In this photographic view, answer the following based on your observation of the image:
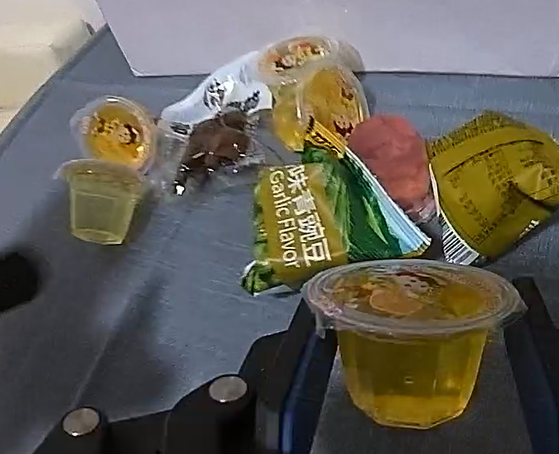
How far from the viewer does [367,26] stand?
0.777 ft

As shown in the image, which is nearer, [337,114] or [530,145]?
[530,145]

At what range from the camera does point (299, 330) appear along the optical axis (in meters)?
0.10

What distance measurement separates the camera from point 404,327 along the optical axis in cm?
9.3

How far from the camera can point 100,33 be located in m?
0.42

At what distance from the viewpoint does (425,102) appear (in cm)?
23.6

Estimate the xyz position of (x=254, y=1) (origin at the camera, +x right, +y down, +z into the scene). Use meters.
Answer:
(-0.018, -0.117, 0.250)

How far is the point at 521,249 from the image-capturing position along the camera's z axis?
0.17 meters

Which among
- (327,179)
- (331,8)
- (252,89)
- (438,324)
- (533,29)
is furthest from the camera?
(252,89)

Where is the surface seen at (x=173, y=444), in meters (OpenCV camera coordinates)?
(-0.018, 0.033, 0.071)

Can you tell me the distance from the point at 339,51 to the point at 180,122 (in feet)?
0.33

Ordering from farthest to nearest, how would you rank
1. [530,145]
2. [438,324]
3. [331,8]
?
[331,8] → [530,145] → [438,324]

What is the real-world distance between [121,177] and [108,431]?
173 millimetres

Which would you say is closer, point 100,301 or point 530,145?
point 530,145

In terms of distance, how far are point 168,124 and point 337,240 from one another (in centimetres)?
15.1

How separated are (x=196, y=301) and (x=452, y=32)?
0.563 ft

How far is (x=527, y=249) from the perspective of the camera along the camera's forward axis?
172 mm

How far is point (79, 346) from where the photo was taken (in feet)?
0.71

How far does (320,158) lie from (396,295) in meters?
0.09

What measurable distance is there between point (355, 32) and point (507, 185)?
0.13 metres

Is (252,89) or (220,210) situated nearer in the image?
(220,210)

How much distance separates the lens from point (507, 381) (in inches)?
5.83

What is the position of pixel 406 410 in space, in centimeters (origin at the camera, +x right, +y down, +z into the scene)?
(2.5, 3.9, 9.9)
